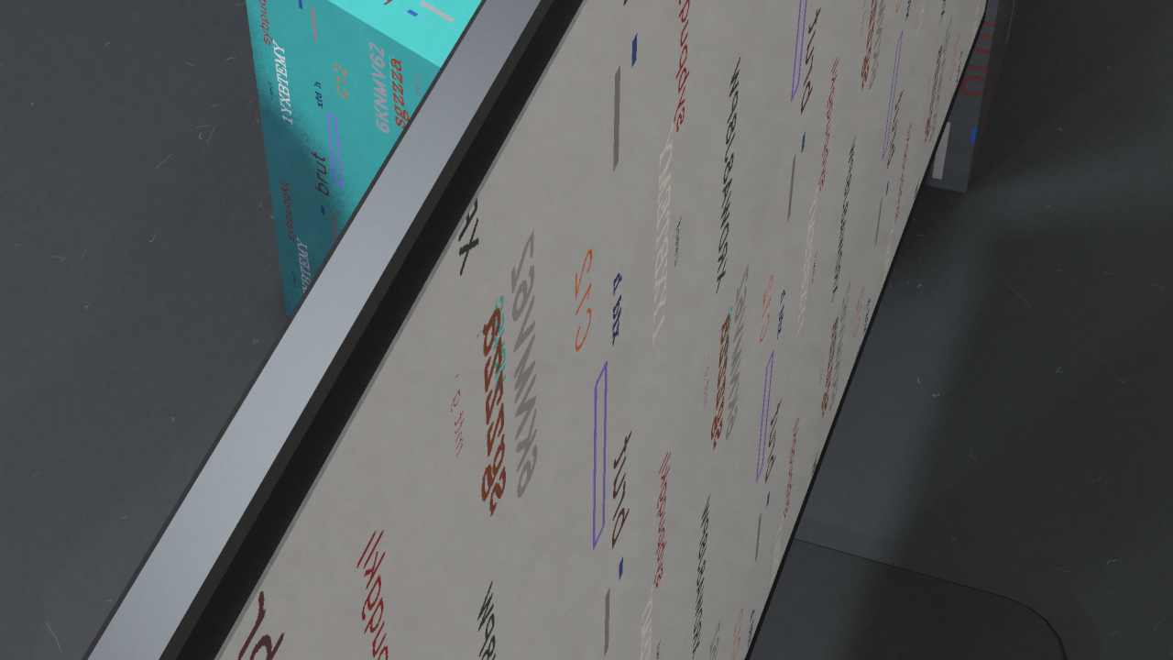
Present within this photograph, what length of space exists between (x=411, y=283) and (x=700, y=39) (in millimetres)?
120

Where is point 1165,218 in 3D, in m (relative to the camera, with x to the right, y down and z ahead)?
(0.220, -0.042, 0.880)

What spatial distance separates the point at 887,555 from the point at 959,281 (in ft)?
0.436

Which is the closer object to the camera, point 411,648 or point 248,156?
point 411,648

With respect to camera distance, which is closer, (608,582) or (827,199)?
(608,582)

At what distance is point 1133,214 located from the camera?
88.2 centimetres

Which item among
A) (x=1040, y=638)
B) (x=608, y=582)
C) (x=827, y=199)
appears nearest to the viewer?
(x=608, y=582)

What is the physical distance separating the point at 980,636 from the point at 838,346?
0.160 metres

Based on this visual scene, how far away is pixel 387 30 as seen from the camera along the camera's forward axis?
69.2 centimetres

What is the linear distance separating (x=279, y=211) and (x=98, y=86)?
0.167 metres

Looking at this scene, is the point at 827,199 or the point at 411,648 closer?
the point at 411,648

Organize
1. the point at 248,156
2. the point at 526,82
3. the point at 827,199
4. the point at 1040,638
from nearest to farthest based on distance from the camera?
the point at 526,82
the point at 827,199
the point at 1040,638
the point at 248,156

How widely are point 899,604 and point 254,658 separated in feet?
1.755

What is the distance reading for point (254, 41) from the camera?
748mm

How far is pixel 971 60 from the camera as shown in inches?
33.15

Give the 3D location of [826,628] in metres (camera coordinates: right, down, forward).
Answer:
(0.076, 0.095, 0.737)

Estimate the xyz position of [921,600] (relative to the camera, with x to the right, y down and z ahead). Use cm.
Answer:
(10.8, 8.7, 74.5)

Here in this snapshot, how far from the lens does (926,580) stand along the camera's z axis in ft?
2.461

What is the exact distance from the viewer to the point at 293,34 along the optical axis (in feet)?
2.389

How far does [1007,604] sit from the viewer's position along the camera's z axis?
2.441 ft

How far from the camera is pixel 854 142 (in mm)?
550

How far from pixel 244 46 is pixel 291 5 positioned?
233mm

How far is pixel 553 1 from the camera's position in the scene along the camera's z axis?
0.899ft
